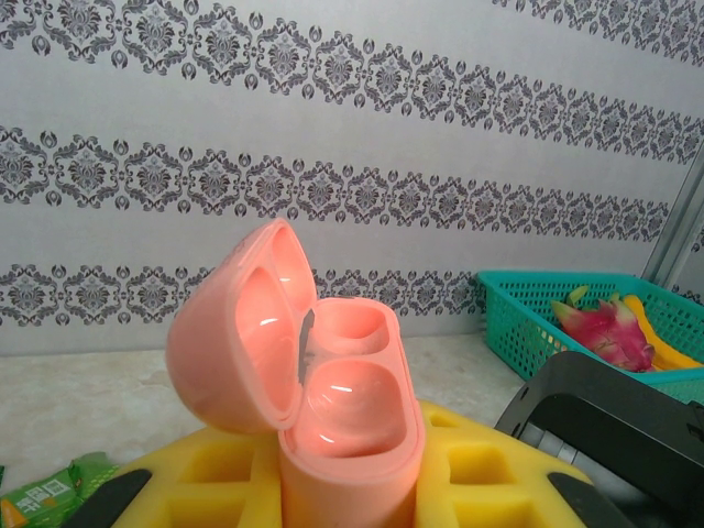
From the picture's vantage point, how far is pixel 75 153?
40.8 centimetres

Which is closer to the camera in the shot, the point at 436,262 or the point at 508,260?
the point at 436,262

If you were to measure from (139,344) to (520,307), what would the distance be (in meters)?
0.463

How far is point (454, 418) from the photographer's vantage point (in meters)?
0.079

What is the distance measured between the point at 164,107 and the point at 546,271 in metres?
0.587

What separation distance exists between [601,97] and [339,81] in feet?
1.252

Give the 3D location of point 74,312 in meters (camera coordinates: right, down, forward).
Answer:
(-0.292, 0.049, 0.464)

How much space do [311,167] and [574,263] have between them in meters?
0.475

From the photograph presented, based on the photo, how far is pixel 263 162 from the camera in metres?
0.471

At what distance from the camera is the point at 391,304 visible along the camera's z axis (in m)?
0.607

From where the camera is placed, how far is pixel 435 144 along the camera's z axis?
53.4 cm

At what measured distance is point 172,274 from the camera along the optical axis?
485 mm

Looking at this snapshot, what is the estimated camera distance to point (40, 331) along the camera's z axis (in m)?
0.459

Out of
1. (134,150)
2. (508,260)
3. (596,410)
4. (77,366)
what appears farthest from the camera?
(508,260)

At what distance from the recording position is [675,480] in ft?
0.431

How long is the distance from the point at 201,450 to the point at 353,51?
0.468 metres

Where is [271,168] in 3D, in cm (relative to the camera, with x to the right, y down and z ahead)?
(-8.1, -10.9, 47.7)

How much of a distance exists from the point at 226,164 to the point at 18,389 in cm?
30.0

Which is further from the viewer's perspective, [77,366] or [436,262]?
[436,262]

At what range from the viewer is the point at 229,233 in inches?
19.23

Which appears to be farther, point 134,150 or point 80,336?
point 80,336

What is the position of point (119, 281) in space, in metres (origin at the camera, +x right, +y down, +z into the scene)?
(-0.245, 0.015, 0.468)

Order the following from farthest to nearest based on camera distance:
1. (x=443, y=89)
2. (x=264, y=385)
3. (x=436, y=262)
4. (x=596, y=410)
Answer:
(x=436, y=262) > (x=443, y=89) > (x=596, y=410) > (x=264, y=385)
